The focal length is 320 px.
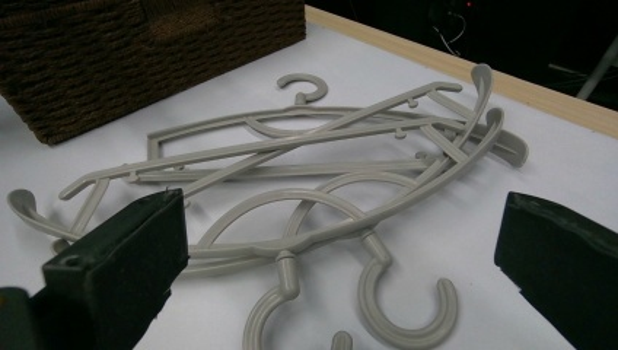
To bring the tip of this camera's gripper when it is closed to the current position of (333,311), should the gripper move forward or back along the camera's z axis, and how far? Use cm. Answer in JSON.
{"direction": "forward", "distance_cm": 10.2}

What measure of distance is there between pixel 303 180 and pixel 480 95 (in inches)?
7.72

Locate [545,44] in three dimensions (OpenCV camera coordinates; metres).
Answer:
(0.915, -0.502, 1.211)

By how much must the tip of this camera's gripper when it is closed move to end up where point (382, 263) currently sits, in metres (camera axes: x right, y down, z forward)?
(0.044, 0.056, 0.113)

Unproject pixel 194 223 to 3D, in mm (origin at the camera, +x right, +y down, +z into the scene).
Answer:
(-96, 41, 267)

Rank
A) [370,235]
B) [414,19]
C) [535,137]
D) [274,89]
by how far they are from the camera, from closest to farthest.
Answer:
[370,235] < [535,137] < [274,89] < [414,19]

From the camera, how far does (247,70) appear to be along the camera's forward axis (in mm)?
441

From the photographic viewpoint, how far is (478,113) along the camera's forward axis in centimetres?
29.3

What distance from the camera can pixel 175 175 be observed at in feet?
0.97

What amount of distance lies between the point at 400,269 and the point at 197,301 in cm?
14.7

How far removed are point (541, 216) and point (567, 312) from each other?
0.86 inches

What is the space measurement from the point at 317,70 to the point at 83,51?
10.49 inches

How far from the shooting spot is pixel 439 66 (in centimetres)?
47.7

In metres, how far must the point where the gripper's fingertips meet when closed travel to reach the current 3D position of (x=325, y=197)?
0.13

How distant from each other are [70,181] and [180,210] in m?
0.31

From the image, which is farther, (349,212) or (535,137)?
(535,137)

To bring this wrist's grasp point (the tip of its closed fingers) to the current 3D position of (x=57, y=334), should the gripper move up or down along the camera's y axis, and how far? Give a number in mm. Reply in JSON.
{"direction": "down", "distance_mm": 19}

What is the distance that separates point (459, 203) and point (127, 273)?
270 millimetres

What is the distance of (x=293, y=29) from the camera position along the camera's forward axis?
1.573 feet

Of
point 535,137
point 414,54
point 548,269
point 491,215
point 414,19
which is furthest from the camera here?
point 414,19

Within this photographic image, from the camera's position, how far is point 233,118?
35.5 cm

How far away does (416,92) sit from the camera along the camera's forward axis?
1.043 ft

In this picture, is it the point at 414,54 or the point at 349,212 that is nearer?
the point at 349,212

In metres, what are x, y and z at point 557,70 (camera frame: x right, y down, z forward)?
(1.260, -0.527, 1.591)

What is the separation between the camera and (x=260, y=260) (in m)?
0.23

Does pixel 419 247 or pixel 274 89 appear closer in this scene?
pixel 419 247

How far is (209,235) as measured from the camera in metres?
0.23
